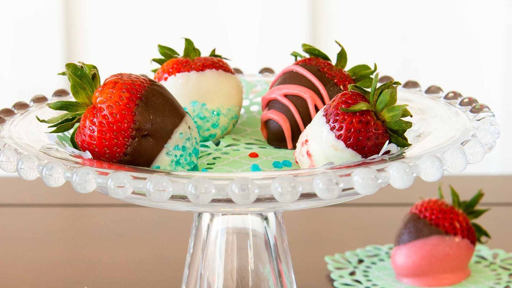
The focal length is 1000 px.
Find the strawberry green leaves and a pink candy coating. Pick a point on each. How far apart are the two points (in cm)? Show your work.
Strawberry green leaves: at (341, 63), depth ≈ 46.4 cm
Pink candy coating: at (433, 261), depth ≈ 45.6 cm
Difference across the image ≈ 10.0 cm
Depth difference = 46.4 − 45.6 = 0.8 cm
Straight-line distance = √(difference across the image² + depth difference²) = √(10.0² + 0.8²) = 10.0 cm
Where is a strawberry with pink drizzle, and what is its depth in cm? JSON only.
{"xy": [306, 93], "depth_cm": 44.5}
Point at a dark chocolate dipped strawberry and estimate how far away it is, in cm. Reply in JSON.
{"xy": [125, 121], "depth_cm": 38.9}
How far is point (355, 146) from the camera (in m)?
0.39
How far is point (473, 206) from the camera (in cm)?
49.4
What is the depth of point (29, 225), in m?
0.53
